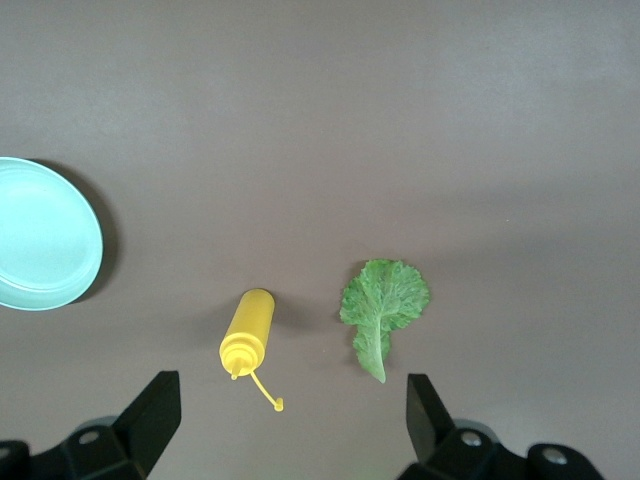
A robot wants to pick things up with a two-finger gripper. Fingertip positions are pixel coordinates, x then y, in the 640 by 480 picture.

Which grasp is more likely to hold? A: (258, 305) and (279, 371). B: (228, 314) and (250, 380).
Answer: B

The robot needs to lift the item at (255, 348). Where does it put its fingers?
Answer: [[212, 338], [274, 355]]

